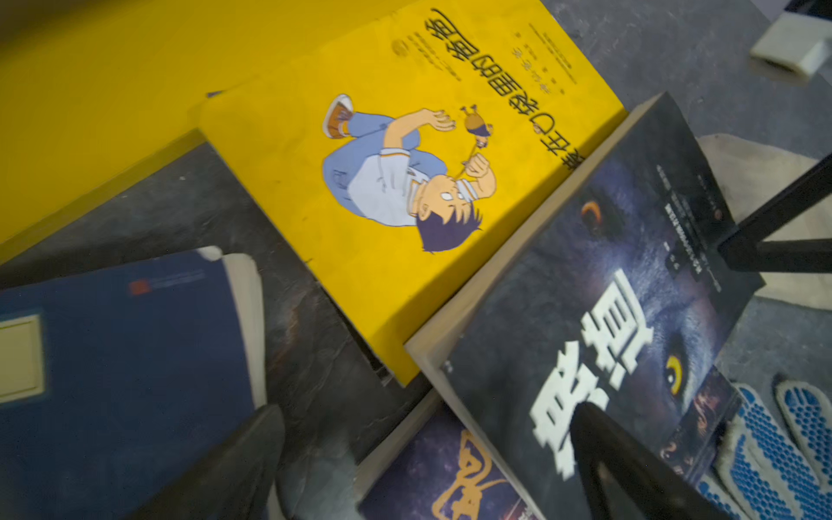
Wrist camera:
### Which way should the cover seen at (145, 394) slide to get closer to the centre of the photo, right or left? Answer in JSON.
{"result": "right"}

### Starting from the middle of the photo, should the arm slide left or right to touch the cover seen at (145, 394)? Answer in JSON.
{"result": "left"}

